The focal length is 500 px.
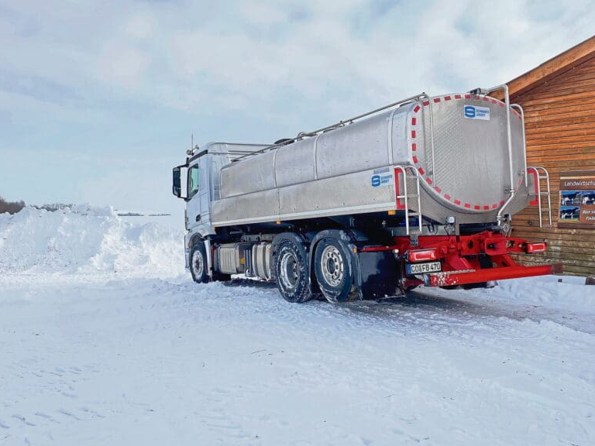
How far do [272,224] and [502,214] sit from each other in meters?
4.41

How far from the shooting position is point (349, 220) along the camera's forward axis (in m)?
8.32

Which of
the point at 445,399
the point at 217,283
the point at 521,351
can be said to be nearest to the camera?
the point at 445,399

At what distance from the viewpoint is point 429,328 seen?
6.84 meters

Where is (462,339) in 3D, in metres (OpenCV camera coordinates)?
(2.00, 1.41, 6.14)

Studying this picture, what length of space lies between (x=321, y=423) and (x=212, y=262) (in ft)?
32.6

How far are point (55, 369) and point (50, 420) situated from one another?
4.98ft

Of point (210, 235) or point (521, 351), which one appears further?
point (210, 235)

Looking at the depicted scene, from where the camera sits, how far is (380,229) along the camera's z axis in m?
8.22

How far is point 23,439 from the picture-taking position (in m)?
3.59

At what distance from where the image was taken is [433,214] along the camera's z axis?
7.37 metres

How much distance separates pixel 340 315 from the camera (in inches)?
319

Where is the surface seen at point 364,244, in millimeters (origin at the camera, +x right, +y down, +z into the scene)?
(1069, 340, 8051)

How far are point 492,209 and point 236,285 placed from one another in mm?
7126

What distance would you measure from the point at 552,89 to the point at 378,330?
8.30m

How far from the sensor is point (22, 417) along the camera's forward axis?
3.98 meters

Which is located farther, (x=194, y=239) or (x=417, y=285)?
(x=194, y=239)

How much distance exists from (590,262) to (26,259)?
1791cm

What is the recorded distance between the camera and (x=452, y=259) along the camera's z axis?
7.54m

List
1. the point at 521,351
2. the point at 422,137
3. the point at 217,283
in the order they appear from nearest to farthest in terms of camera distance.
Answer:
the point at 521,351 → the point at 422,137 → the point at 217,283

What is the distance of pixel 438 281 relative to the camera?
23.7ft

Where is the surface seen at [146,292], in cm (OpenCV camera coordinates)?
(-341, 156, 1128)

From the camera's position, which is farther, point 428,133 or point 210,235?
point 210,235
